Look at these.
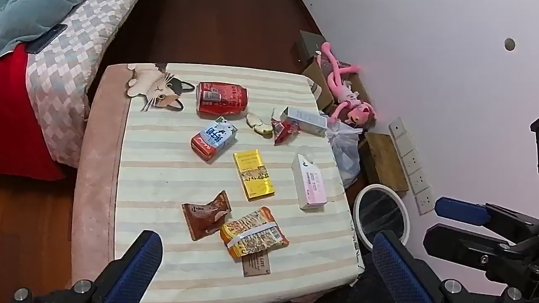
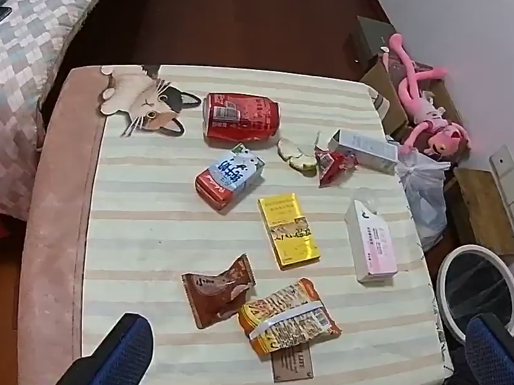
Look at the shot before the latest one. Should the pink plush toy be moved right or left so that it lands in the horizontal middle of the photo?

left

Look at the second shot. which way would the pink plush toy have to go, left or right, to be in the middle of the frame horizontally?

left

